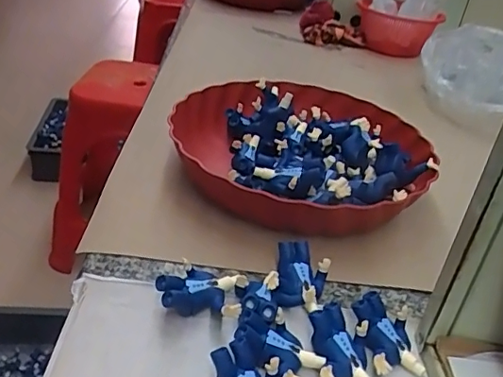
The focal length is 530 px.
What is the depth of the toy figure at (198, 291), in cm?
35.1
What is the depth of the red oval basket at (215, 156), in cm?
51.1
